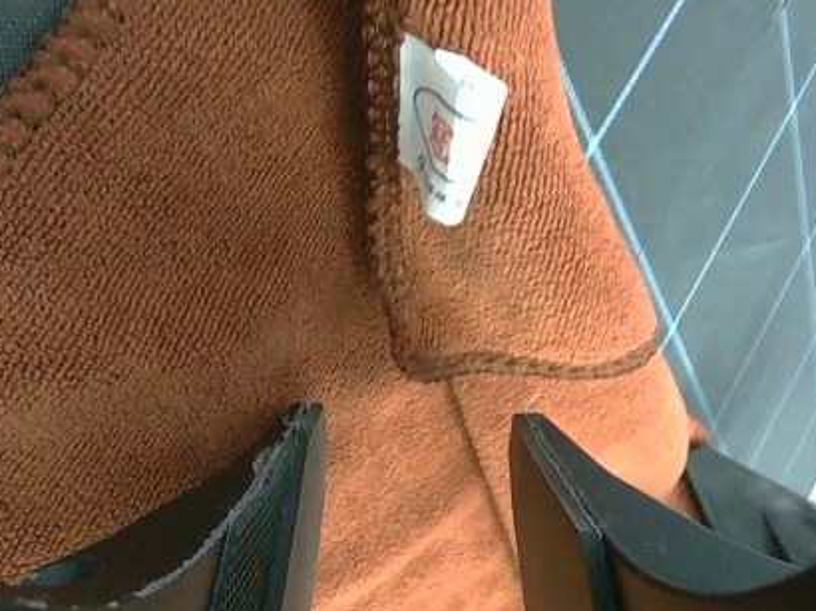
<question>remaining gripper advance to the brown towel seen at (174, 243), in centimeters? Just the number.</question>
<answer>0.6</answer>
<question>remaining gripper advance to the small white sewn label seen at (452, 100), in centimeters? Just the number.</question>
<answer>1.4</answer>
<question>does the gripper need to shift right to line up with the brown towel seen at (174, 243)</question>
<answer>no</answer>
